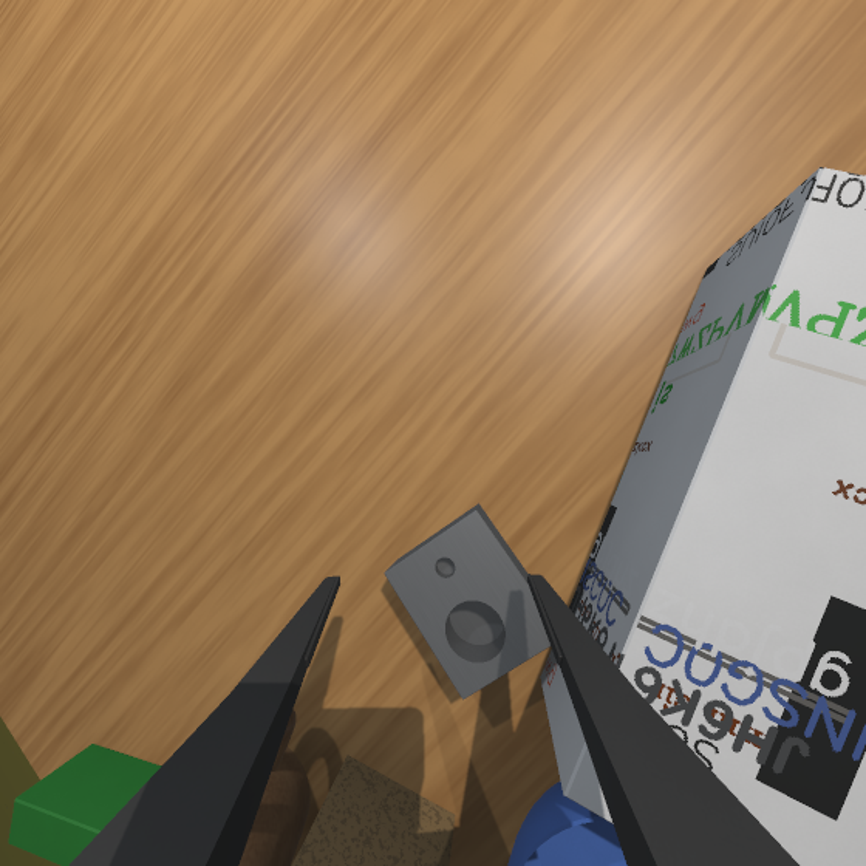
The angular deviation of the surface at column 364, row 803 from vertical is 0 degrees.
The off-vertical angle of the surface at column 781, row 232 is 0 degrees.
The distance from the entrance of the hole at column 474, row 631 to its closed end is 16 mm.
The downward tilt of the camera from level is 79 degrees.
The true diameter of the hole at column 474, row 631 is 29 mm.
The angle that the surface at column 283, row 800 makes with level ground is 82 degrees.
